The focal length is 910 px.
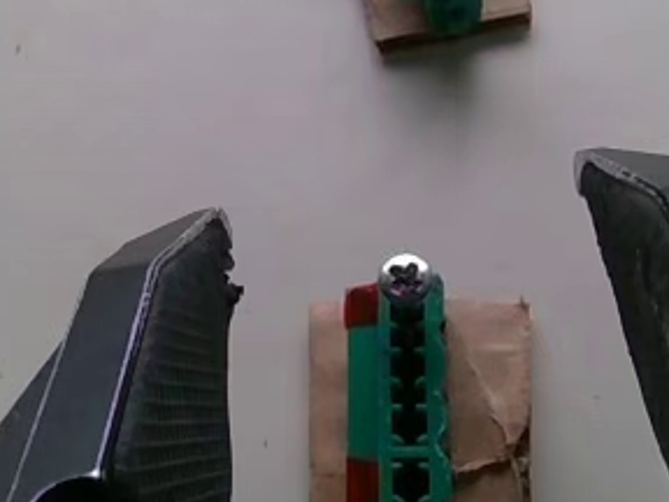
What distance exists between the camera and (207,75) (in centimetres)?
14.1

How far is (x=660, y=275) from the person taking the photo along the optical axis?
82mm

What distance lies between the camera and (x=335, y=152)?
134 millimetres

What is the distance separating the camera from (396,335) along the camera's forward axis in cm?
11.4

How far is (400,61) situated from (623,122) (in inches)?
1.34

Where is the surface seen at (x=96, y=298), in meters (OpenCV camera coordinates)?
(-0.021, 0.004, 0.079)

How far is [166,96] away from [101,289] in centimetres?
6.6

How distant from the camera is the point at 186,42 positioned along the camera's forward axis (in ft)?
0.469

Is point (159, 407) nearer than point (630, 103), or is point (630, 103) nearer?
point (159, 407)

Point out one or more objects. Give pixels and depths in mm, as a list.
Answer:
- green connector strip (400, 433): 111 mm

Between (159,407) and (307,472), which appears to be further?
(307,472)

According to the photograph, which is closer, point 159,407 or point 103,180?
point 159,407

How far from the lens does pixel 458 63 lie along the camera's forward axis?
136 mm

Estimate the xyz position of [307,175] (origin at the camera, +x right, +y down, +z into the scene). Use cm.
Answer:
(-0.4, -1.1, 13.3)

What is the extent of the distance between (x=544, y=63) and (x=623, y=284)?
0.045 metres

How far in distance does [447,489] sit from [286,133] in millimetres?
57

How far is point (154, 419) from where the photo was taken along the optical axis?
73mm

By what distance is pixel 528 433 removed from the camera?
0.115 m
